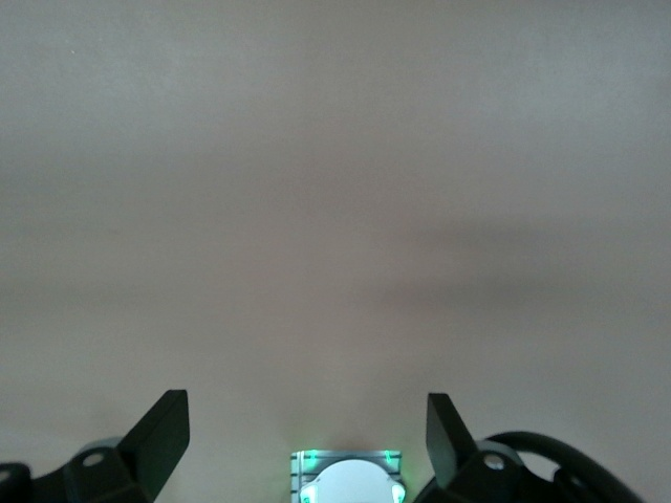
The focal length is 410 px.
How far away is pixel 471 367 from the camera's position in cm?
67.2

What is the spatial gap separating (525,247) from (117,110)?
24.09 inches

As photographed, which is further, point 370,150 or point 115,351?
point 115,351

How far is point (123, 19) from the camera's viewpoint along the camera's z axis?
0.51 m

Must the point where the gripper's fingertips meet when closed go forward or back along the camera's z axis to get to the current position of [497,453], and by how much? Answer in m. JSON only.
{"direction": "back", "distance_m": 0.056}

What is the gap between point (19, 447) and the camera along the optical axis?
2.244 ft

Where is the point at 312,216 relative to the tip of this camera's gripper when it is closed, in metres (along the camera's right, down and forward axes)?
(-0.026, -0.113, 0.424)

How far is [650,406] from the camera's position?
2.317ft

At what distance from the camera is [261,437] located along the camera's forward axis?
0.70 m

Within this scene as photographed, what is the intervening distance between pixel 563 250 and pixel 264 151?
47.1 cm

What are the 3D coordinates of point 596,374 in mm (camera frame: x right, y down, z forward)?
(438, 207, 684)

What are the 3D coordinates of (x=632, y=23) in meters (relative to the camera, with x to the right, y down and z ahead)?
(0.387, -0.302, 0.529)

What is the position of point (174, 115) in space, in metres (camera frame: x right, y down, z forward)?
(-0.219, -0.184, 0.541)

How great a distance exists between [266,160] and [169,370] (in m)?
0.37

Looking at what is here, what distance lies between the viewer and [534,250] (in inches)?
24.28

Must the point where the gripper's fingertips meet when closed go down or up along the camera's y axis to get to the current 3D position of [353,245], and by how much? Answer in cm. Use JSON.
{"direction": "up", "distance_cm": 7.1}

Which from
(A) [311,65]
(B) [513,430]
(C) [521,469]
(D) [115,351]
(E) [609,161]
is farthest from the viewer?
(B) [513,430]

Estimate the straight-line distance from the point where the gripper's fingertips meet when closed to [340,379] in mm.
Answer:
528

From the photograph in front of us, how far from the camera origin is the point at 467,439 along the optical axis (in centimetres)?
11.5

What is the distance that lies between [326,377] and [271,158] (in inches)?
14.17

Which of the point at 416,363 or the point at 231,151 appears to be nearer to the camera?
the point at 231,151

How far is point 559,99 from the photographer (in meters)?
0.55

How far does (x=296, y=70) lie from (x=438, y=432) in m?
0.51

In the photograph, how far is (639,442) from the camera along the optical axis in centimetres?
72.8

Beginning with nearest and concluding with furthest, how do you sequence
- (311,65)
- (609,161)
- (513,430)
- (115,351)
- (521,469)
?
(521,469), (311,65), (609,161), (115,351), (513,430)

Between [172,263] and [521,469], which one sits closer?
[521,469]

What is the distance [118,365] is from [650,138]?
2.860 ft
